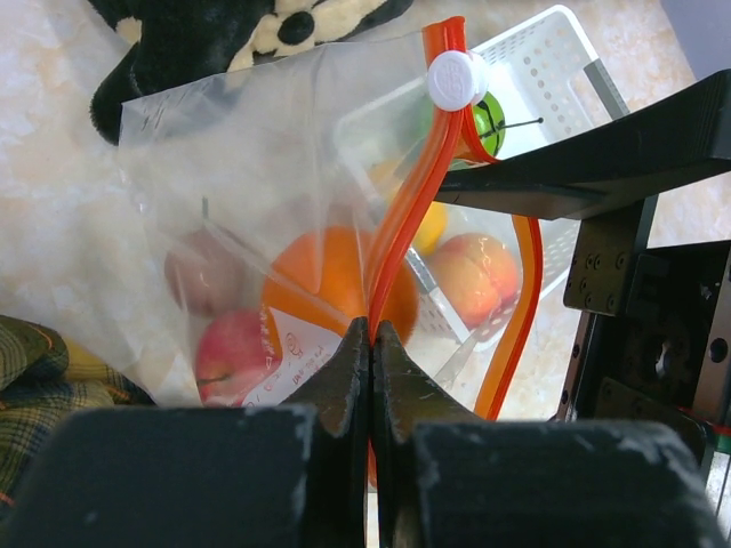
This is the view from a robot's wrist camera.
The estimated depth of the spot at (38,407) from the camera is 9.4 inches.
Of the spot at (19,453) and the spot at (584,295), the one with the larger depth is the spot at (19,453).
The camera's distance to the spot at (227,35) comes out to 11.5 inches.
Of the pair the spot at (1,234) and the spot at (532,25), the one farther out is the spot at (532,25).
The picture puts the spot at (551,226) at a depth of 19.2 inches.
